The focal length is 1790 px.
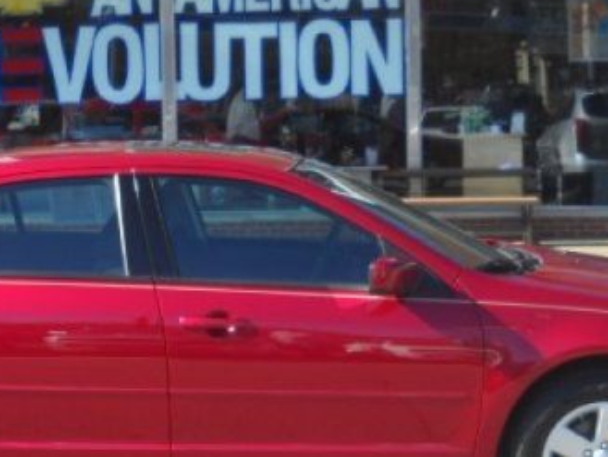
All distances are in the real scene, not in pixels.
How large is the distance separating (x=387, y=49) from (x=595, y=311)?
11008 millimetres

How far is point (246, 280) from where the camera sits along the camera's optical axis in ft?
23.9

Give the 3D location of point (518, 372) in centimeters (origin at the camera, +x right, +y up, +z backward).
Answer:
(85, -58, -719)

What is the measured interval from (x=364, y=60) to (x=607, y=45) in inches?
95.5

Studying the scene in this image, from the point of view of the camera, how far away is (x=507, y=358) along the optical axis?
283 inches

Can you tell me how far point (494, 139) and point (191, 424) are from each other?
1139 centimetres

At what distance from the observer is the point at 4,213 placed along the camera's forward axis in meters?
7.43

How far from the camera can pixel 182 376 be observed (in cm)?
717

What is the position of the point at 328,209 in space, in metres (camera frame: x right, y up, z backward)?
(0.10, 0.07, -7.33)

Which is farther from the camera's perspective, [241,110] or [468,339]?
[241,110]

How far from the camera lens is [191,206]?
24.3 feet

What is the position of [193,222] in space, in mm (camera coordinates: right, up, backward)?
(-456, 23, -7374)

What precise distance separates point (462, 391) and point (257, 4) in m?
11.3

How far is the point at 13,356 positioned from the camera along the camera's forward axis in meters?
7.19

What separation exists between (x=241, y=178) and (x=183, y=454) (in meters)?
1.16

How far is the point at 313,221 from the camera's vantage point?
7.35 m

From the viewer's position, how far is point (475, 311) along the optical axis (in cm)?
722

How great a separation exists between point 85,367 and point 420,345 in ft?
4.42

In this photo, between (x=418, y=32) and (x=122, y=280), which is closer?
(x=122, y=280)

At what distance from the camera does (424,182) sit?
18.0m

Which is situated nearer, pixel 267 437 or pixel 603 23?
pixel 267 437
